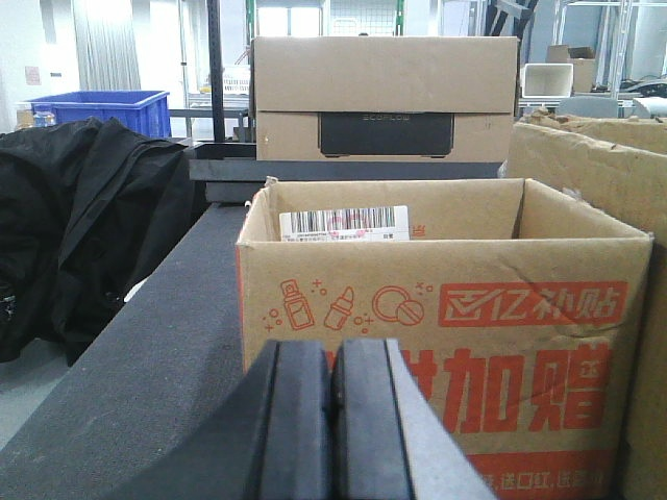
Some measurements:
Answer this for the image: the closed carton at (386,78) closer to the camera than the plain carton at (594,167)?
Nope.
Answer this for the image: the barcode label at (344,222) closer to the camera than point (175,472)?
Nope.
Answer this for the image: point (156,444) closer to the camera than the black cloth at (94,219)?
Yep.
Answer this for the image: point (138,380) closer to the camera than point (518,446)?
Nope.
